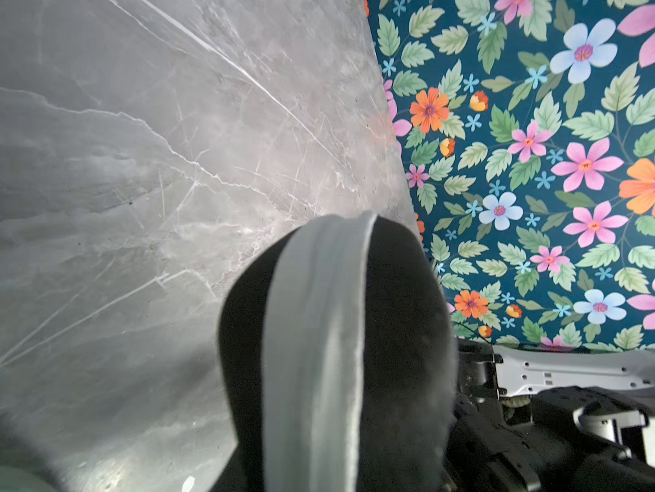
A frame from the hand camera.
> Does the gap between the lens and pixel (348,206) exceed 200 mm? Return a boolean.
True
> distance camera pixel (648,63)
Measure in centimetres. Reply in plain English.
Pixel (648,63) lies at roughly 46 cm from the camera.
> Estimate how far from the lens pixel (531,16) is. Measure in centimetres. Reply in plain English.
Pixel (531,16) sits 50 cm from the camera.
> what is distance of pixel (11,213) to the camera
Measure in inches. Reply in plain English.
The distance from the camera to pixel (11,213) is 6 in.
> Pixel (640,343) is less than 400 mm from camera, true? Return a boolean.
False
